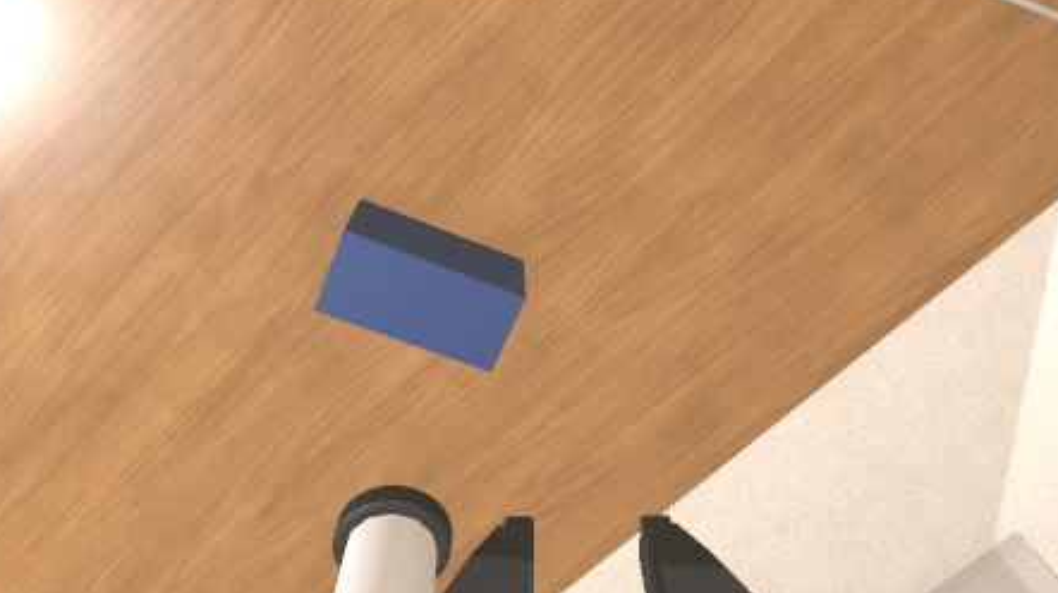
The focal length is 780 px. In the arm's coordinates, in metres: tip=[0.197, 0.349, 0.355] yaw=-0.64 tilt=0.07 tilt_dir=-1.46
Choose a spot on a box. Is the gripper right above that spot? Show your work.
Box: at (424, 285)
Spot straight below the gripper: (527, 146)
Offset right in the picture ≈ -0.065 m
Offset up in the picture ≈ -0.071 m
Picture right, in the arm's axes = (cos(yaw), sin(yaw)) = (cos(-0.64), sin(-0.64)) = (0.802, -0.597)
Picture up, in the arm's axes = (-sin(yaw), cos(yaw)) = (0.597, 0.802)
Move = offset right × picture right + offset up × picture up = -0.065 × (0.802, -0.597) + (-0.071) × (0.597, 0.802) = (-0.095, -0.018) m
Goal = tip + move = (0.197, 0.349) + (-0.095, -0.018) = (0.102, 0.331) m
Distance to move = √((-0.095)² + (-0.018)²) = 0.097 m
Lined up (within 0.02 m)? 0.097 ≥ 0.02, so no
